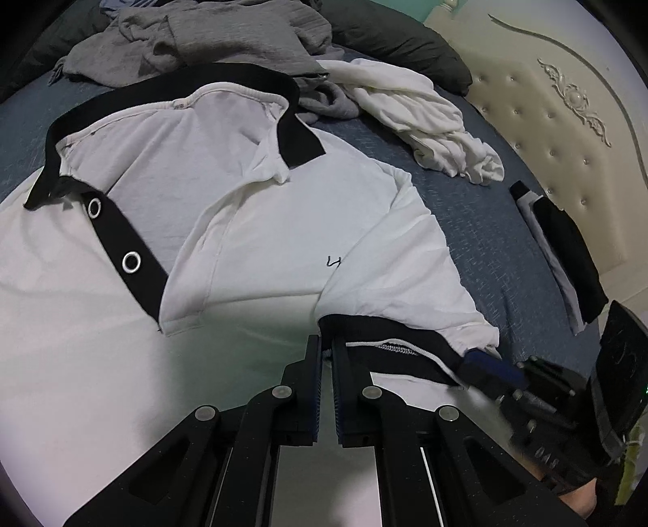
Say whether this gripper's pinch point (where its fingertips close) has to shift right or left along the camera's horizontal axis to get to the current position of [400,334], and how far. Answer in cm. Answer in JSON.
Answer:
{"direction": "right", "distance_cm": 4.8}

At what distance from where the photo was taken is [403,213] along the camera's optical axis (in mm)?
195

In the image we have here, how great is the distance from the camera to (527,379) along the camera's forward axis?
0.418ft

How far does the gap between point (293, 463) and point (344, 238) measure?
0.144 m

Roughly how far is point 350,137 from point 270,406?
0.927ft

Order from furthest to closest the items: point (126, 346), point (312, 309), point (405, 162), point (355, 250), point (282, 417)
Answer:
point (405, 162)
point (355, 250)
point (312, 309)
point (126, 346)
point (282, 417)

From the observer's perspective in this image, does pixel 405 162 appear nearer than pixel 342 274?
No

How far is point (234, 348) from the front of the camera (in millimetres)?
115

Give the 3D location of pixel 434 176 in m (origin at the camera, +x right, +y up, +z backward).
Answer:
(0.149, 0.135, -0.301)

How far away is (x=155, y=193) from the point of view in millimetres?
123

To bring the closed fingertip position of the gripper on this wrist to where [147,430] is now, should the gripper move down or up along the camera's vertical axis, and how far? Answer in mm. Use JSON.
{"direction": "down", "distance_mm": 38}

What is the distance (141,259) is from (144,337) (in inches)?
1.62

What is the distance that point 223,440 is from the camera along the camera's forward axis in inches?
2.42

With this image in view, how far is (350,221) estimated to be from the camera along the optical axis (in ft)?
0.585

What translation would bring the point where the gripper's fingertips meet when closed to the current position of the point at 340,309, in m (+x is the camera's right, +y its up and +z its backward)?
(0.009, 0.015, -0.012)

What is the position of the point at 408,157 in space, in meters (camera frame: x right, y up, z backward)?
(0.111, 0.160, -0.298)

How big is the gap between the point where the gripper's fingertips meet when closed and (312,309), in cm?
2.1

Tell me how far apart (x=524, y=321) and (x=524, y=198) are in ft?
1.120

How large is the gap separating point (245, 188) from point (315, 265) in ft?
0.221

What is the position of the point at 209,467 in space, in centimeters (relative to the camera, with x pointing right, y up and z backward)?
(-3.3, -5.4, -4.9)

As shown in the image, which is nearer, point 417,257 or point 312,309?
point 312,309

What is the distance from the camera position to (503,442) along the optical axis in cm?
15.2

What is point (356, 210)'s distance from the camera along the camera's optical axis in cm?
18.5

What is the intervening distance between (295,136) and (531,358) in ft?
0.921

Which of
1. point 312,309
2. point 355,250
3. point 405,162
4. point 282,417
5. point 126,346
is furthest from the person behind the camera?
point 405,162

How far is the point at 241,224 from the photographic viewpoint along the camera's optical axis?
0.464 ft

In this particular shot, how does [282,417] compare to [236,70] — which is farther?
[236,70]
